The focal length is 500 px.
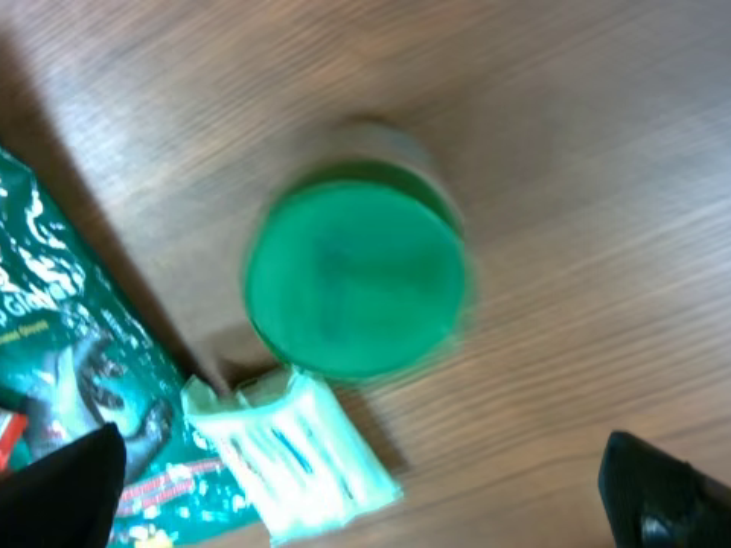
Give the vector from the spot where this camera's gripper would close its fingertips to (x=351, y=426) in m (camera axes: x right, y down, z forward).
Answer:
(-0.007, 0.045, 0.161)

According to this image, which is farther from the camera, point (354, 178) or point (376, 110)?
point (376, 110)

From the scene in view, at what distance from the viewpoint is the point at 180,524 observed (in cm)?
29.7

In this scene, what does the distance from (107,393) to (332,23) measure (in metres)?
0.208

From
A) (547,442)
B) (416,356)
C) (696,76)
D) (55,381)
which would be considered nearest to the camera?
(416,356)

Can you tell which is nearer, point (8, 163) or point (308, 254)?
point (308, 254)

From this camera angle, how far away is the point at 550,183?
211 millimetres

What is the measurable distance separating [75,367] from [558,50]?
0.859 feet

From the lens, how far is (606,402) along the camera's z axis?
0.876ft

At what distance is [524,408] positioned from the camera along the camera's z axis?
27.1cm

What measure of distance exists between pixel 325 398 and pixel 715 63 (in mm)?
213

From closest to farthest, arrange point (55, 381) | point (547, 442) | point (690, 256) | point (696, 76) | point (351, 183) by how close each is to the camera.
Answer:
point (351, 183), point (696, 76), point (690, 256), point (55, 381), point (547, 442)

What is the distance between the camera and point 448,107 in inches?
7.79

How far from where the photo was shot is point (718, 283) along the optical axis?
23.2 cm

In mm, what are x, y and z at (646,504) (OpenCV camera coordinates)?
(46, 37, 80)

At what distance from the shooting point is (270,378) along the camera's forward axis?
0.252m

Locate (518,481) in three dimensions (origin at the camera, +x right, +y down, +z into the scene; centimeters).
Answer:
(9.2, 12.5, 29.7)

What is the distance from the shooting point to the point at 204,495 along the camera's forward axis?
0.287 metres

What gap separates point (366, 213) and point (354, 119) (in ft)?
0.279

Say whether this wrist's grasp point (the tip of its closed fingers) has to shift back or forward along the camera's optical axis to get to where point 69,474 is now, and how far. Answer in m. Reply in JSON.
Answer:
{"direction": "back", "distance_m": 0.018}

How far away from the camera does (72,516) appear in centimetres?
7.9

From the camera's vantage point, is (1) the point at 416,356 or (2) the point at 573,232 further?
(2) the point at 573,232

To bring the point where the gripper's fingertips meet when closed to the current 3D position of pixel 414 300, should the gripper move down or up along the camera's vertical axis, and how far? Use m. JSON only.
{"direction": "up", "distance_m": 0.027}

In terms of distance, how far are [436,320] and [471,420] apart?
152mm

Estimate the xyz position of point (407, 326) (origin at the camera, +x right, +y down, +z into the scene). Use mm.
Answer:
(12, 16, 147)

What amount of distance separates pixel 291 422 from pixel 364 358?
97mm

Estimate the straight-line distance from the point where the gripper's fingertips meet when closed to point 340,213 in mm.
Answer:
62
